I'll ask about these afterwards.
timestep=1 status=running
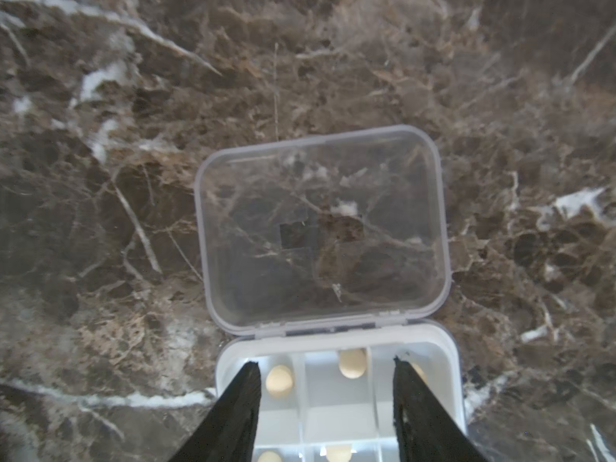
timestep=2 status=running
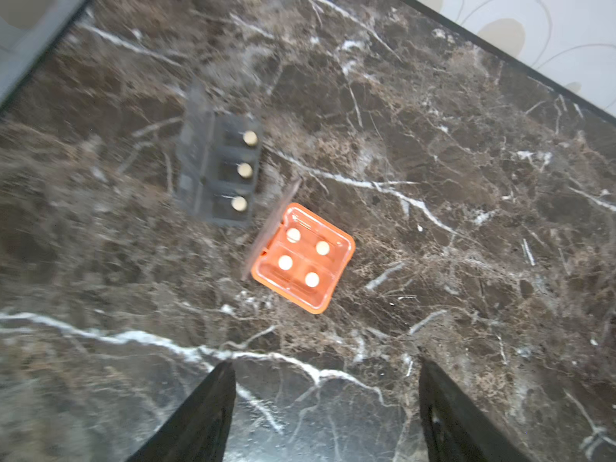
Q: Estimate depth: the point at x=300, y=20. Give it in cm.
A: 26.9
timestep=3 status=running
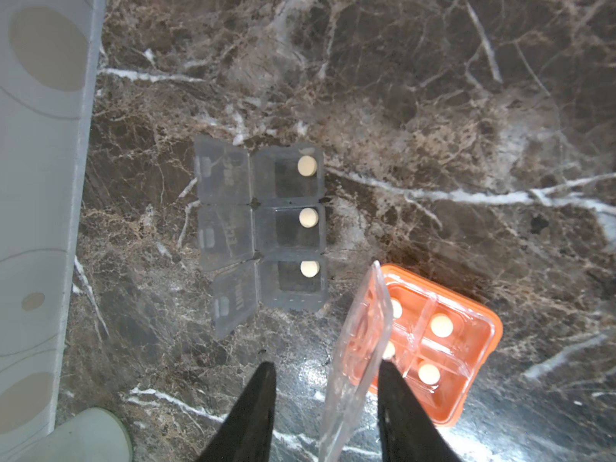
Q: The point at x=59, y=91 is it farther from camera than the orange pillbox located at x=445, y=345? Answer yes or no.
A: Yes.
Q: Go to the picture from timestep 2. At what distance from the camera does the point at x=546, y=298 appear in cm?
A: 24.2
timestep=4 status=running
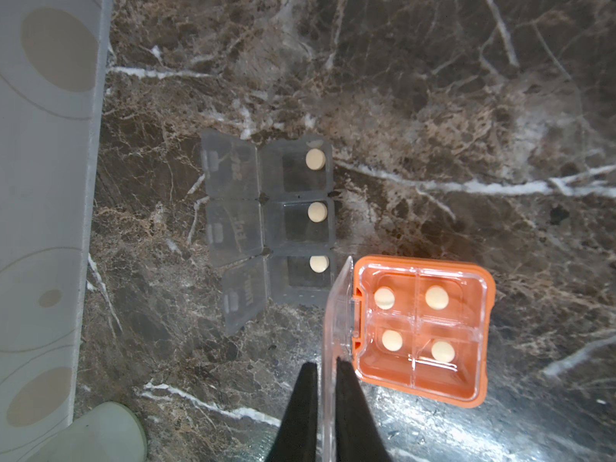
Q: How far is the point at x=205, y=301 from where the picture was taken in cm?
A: 19.7
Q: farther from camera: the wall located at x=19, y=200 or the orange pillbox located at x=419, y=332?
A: wall
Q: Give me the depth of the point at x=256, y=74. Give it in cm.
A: 16.6
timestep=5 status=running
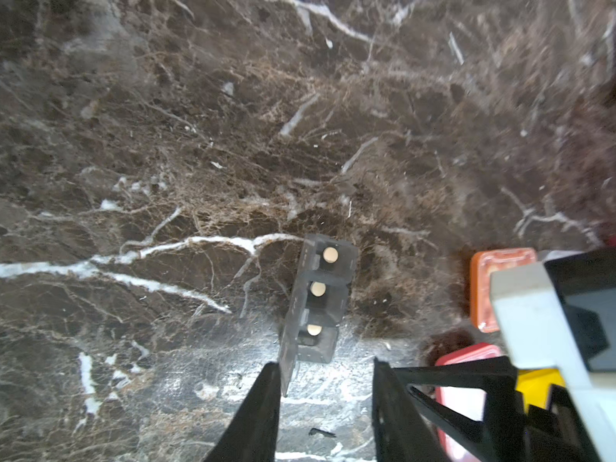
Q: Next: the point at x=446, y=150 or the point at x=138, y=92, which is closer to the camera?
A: point at x=138, y=92
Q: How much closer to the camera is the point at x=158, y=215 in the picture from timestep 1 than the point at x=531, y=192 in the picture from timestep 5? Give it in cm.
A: 12.5
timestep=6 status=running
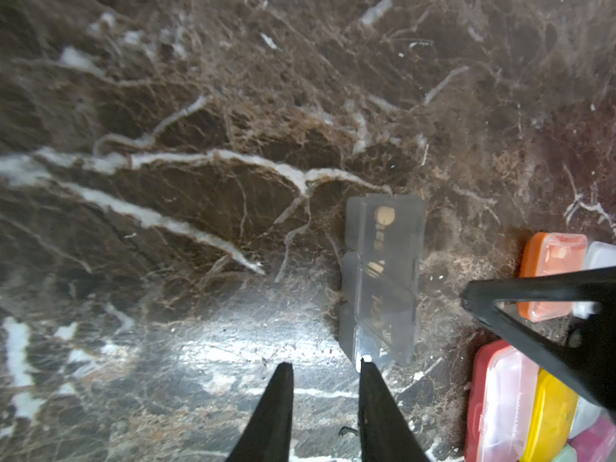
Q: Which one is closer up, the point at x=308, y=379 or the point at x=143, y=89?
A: point at x=143, y=89
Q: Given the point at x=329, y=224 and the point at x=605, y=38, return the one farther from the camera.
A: point at x=605, y=38
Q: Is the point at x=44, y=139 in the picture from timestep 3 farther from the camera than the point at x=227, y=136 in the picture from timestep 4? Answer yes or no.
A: Yes.
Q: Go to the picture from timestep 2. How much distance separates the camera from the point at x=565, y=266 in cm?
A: 24.9
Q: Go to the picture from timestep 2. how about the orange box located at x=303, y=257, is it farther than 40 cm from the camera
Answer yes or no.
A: No.
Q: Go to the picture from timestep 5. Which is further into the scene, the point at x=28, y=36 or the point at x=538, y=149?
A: point at x=538, y=149
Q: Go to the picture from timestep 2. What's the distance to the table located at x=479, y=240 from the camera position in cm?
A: 24.6
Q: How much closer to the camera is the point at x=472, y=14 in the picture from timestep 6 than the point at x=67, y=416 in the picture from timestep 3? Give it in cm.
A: 10.1
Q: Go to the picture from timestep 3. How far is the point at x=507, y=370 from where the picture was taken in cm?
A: 13.5
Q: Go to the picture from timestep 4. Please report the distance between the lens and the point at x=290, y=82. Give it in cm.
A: 15.9
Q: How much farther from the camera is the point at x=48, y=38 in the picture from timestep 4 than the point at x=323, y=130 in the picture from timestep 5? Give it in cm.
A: 3.2
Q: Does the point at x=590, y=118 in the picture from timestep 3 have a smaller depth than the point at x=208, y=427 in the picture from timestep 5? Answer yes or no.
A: Yes.
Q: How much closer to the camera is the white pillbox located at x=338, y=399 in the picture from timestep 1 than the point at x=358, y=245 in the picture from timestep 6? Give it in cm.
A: 2.3
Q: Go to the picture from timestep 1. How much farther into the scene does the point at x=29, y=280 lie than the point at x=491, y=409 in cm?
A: 2.5
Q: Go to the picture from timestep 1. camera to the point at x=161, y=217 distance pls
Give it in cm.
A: 12.3
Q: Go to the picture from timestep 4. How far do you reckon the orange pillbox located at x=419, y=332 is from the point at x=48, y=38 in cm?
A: 35.2
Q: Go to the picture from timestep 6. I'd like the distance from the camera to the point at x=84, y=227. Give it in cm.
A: 10.3
